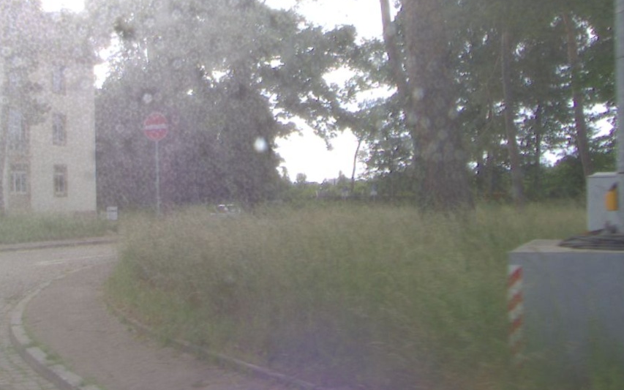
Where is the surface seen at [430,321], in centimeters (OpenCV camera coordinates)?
(79, 83, 504)

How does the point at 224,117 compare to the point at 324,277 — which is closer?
the point at 324,277

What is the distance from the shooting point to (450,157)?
11510mm

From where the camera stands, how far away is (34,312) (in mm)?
9695

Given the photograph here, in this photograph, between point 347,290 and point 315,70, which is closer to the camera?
point 347,290

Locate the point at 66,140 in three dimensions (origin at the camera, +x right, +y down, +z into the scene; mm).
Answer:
(-17598, -3791, 49602)

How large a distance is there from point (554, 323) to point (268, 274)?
3.67 metres

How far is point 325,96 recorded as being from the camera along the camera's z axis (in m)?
18.4

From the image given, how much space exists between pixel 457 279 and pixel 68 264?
602 inches

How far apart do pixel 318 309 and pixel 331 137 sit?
13.8m

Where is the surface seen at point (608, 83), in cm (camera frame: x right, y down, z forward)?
(620, -227, 1644)

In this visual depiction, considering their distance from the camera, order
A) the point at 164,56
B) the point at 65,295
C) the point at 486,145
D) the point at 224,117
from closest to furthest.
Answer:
the point at 65,295, the point at 164,56, the point at 224,117, the point at 486,145

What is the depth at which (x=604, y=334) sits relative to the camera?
4.39 meters

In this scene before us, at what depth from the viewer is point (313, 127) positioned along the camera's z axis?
20558 millimetres

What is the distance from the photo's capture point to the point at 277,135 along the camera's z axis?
67.1ft

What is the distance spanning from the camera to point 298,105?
19.7 meters

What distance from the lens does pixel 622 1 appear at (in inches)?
199

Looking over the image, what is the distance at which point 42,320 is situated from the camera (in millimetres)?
9057

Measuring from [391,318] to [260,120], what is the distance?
16430 millimetres

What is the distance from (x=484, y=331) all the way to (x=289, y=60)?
13858mm

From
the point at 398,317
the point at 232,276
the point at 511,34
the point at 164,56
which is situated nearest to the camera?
the point at 398,317

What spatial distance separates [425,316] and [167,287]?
5155 millimetres

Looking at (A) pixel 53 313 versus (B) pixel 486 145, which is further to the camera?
(B) pixel 486 145
